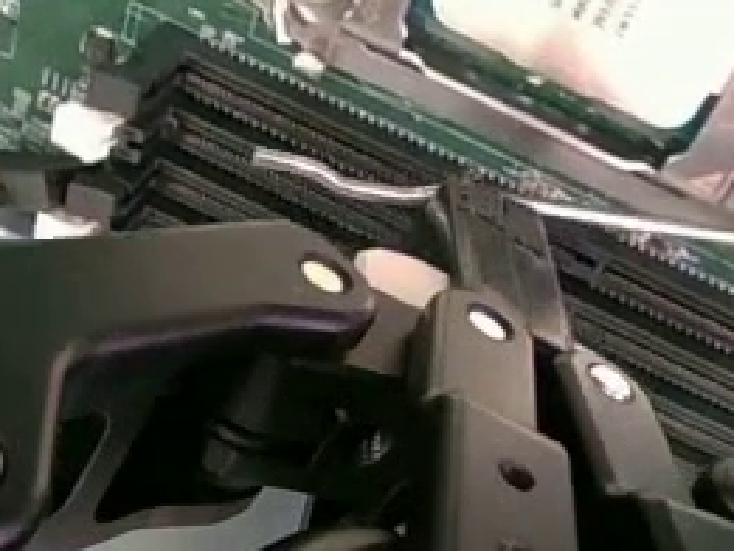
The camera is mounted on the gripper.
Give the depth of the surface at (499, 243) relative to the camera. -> From the lens, the surface at (499, 243) is about 14.9 cm away.
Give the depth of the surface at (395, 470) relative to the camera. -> The distance between the lens and the surface at (395, 470) is 10.3 cm.
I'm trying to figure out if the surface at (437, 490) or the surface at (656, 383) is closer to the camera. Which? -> Measured from the camera, the closer of the surface at (437, 490) and the surface at (656, 383) is the surface at (437, 490).
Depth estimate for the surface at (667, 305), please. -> The surface at (667, 305) lies at roughly 17.1 cm from the camera.
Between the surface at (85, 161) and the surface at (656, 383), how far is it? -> Measured in 3D, the distance from the surface at (656, 383) to the surface at (85, 161) is 9.8 cm.
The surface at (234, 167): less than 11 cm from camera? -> no
